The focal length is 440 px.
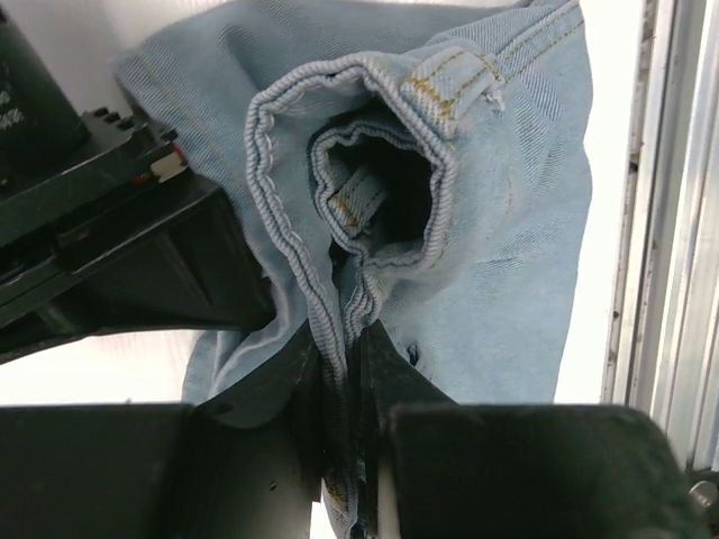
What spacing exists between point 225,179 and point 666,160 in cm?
26.0

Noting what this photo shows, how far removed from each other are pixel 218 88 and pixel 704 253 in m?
0.298

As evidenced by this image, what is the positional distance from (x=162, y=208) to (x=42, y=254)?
3.5 cm

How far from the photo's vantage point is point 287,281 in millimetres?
180

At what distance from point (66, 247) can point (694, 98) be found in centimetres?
31.9

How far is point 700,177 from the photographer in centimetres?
26.6

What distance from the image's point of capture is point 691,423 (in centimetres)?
30.8

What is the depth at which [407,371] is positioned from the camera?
0.304 ft

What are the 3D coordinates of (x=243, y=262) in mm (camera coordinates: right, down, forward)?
(-44, -3, 168)

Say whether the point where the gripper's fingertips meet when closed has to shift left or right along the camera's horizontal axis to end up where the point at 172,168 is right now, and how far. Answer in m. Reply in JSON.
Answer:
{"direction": "left", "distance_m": 0.055}

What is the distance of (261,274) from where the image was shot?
181 mm

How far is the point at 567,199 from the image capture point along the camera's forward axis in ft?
0.789

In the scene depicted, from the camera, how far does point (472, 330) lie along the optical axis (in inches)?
9.61

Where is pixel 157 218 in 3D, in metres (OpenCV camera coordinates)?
(-0.063, -0.016, 0.138)

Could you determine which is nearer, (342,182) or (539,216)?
(342,182)

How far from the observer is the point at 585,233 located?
26.9 centimetres

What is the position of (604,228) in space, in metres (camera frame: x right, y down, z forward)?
(0.154, -0.025, 0.271)

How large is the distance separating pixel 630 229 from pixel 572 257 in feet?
0.168

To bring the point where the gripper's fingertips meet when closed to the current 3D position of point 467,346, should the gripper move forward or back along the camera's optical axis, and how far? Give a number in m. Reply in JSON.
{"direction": "forward", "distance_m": 0.095}

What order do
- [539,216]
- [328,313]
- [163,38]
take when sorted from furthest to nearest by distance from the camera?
1. [539,216]
2. [163,38]
3. [328,313]

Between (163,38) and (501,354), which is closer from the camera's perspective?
(163,38)

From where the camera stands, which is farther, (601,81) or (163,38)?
(601,81)

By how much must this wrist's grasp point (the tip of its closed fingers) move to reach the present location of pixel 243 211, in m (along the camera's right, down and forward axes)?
(-0.040, -0.039, 0.024)

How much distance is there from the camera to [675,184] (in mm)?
266

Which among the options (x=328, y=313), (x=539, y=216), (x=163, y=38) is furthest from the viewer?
(x=539, y=216)

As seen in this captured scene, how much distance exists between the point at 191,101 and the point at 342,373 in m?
0.131

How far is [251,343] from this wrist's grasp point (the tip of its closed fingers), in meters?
0.065
